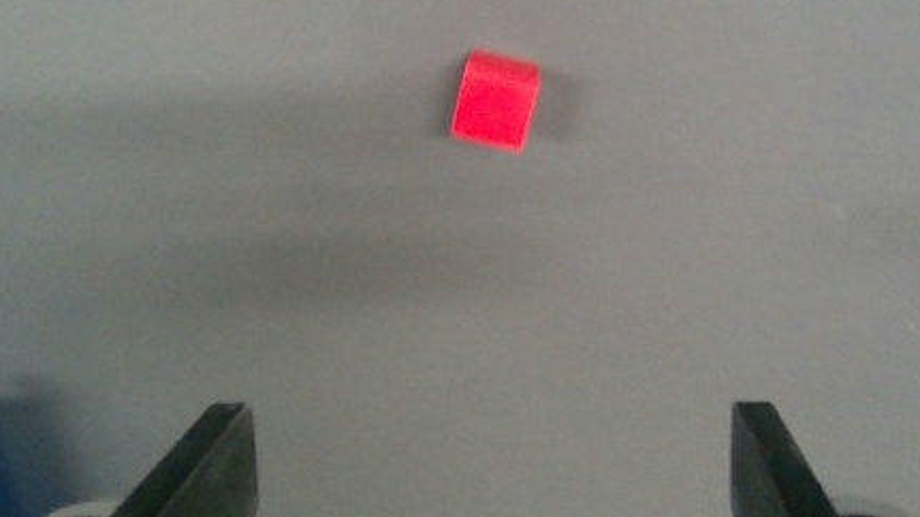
please estimate depth for the red cube
No need to be exact.
15 inches
Check whether the width of the red cube is under 0.8 inches. Write 1 for yes and 0 for no.
0
